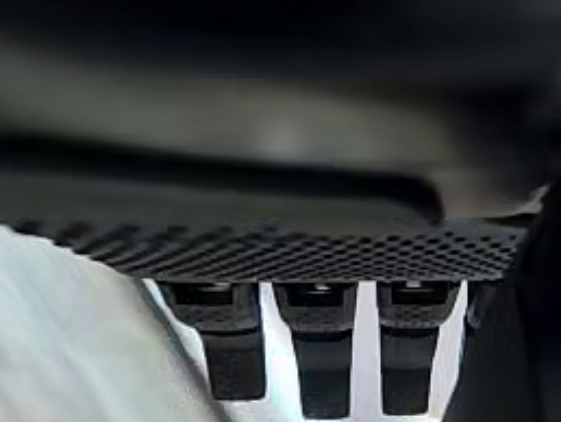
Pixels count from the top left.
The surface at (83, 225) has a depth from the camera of 74mm.
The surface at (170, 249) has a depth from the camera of 87mm.
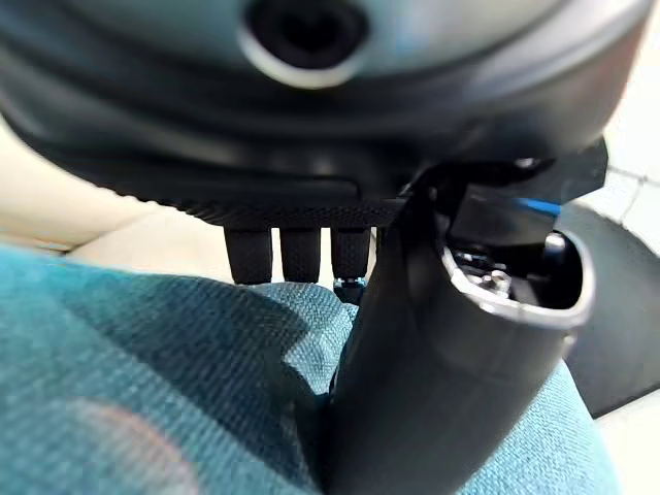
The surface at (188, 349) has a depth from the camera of 78mm.
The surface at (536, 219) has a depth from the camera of 61mm.
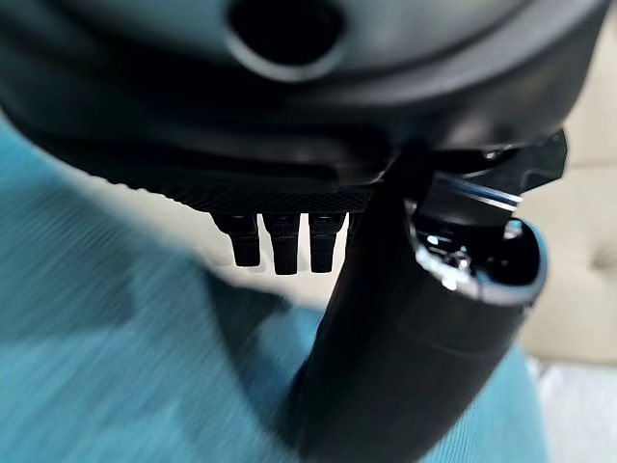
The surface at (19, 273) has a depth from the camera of 85mm.
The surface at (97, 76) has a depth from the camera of 46mm.
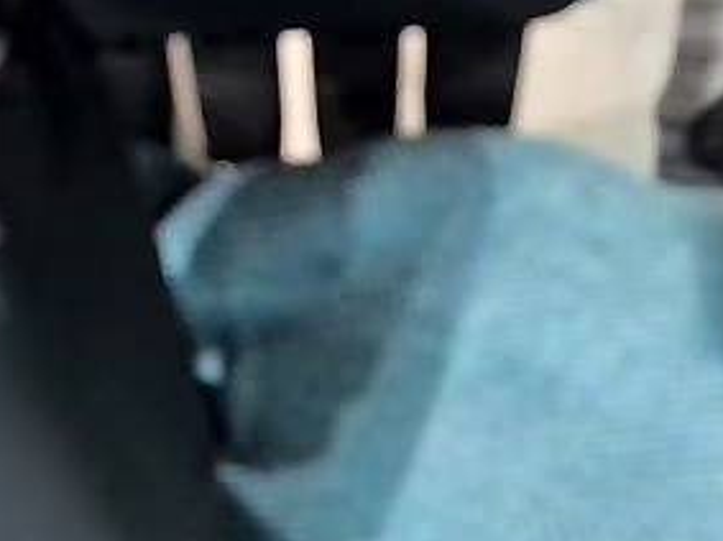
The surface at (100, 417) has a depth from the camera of 71mm.
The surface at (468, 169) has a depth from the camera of 96mm.
